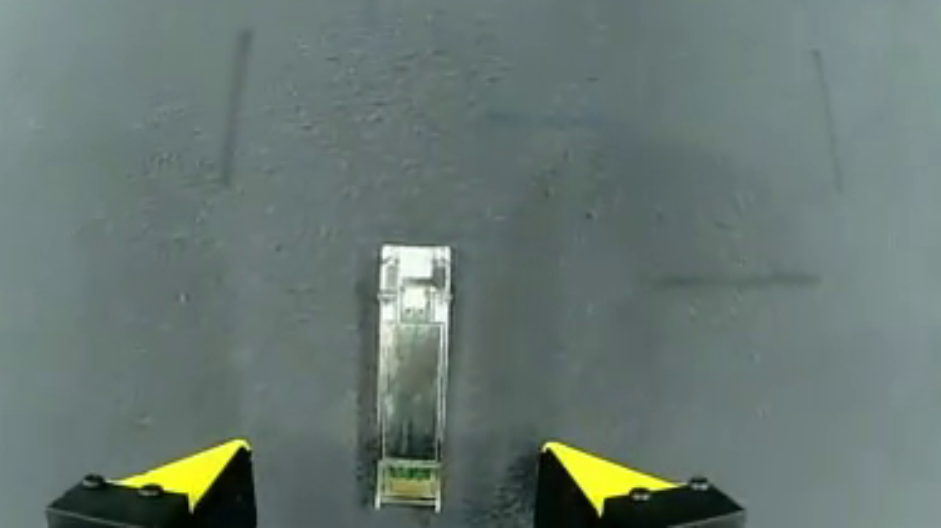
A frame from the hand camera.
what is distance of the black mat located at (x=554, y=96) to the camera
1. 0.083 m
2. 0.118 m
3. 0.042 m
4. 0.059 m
2. 0.118 m

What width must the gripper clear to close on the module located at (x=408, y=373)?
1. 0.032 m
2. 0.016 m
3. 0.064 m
2. 0.016 m

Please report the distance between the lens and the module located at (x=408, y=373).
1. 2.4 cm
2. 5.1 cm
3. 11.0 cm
3. 11.0 cm

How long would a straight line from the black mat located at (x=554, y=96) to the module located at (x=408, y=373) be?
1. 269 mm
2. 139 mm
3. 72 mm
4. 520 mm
3. 72 mm

